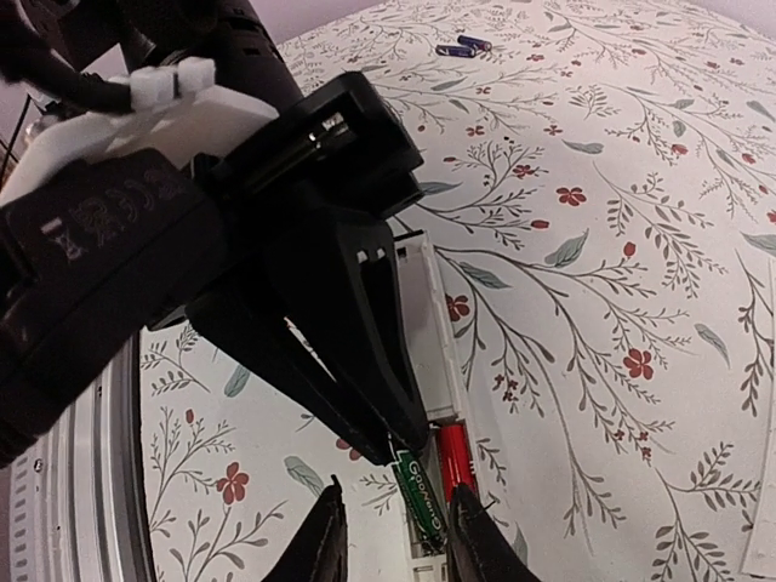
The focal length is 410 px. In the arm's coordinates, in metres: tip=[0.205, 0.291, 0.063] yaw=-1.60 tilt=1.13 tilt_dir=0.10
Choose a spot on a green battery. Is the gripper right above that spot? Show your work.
Green battery: at (414, 481)
Spot straight below the gripper: (419, 512)
Error right in the image ≈ -0.001 m
Error up in the image ≈ 0.009 m
Image right, in the arm's axes = (cos(yaw), sin(yaw)) = (cos(-1.60), sin(-1.60)) = (-0.029, -1.000)
Image up, in the arm's axes = (-sin(yaw), cos(yaw)) = (1.000, -0.029)
Move = error right * image right + error up * image up = -0.001 * (-0.029, -1.000) + 0.009 * (1.000, -0.029) = (0.009, 0.001) m
Goal = tip + move = (0.205, 0.291) + (0.009, 0.001) = (0.214, 0.292) m
Length of the move = sqrt(0.009^2 + 0.001^2) = 0.009 m
Lined up (within 0.02 m)? 0.009 < 0.02, so yes
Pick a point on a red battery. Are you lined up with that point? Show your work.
Red battery: at (451, 437)
Spot straight below the gripper: (419, 512)
Error right in the image ≈ 0.011 m
Error up in the image ≈ 0.025 m
Image right, in the arm's axes = (cos(yaw), sin(yaw)) = (cos(-1.60), sin(-1.60)) = (-0.029, -1.000)
Image up, in the arm's axes = (-sin(yaw), cos(yaw)) = (1.000, -0.029)
Move = error right * image right + error up * image up = 0.011 * (-0.029, -1.000) + 0.025 * (1.000, -0.029) = (0.025, -0.012) m
Goal = tip + move = (0.205, 0.291) + (0.025, -0.012) = (0.230, 0.279) m
Length of the move = sqrt(0.025^2 + (-0.012)^2) = 0.028 m
Lined up (within 0.02 m)? 0.028 >= 0.02, so no
